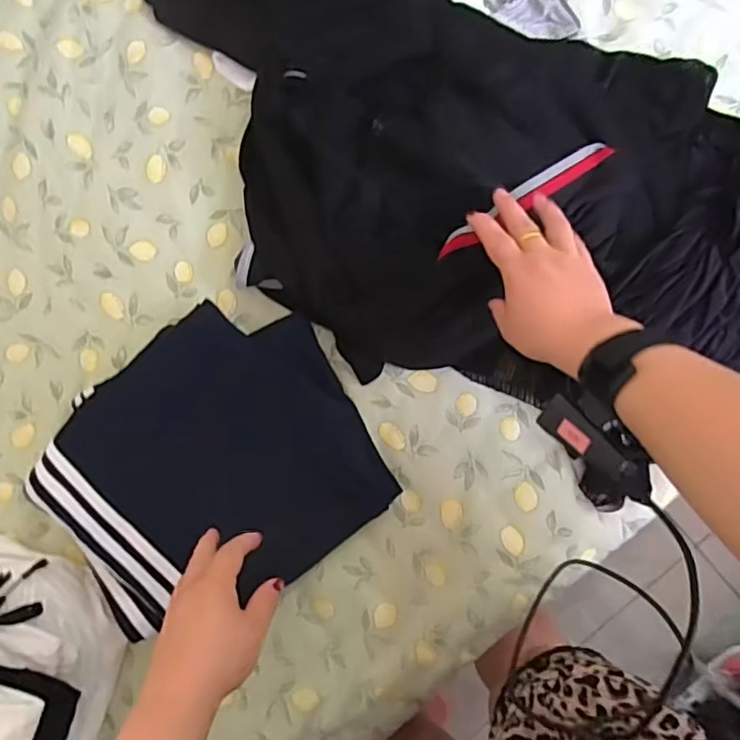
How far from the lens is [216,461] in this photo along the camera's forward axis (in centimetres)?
53.1

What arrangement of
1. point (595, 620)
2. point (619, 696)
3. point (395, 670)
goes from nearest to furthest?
point (619, 696), point (395, 670), point (595, 620)

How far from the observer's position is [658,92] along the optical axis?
1.936ft

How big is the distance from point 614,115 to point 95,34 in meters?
0.536

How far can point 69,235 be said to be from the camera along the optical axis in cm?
62.3

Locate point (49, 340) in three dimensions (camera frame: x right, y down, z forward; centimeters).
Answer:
(-32.9, -3.0, 61.7)

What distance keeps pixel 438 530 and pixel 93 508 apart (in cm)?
32.7

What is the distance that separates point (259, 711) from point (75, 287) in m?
0.462

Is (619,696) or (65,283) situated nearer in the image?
(619,696)

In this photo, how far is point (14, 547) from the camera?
1.979 ft

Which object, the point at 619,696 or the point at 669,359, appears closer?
the point at 669,359

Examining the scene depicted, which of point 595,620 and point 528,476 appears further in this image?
point 595,620

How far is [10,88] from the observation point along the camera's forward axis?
0.634 m

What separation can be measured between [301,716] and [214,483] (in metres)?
0.244

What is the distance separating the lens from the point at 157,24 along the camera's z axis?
0.626 m

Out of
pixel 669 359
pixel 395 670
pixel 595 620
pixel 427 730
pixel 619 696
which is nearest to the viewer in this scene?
pixel 669 359

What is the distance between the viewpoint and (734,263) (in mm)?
538

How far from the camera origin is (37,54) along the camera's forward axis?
2.081 ft

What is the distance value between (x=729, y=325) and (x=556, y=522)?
0.237 meters

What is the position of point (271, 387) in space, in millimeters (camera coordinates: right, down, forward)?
(-89, 16, 543)

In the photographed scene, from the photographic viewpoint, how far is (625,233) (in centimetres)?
55.4

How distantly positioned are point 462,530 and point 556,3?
53.4 centimetres

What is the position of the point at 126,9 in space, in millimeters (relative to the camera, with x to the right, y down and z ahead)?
(-254, -376, 631)
